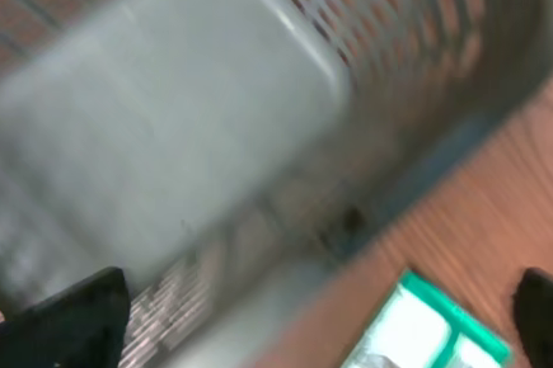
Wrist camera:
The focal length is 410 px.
Distance, please: fingertips to the grey basket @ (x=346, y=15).
30.6 centimeters

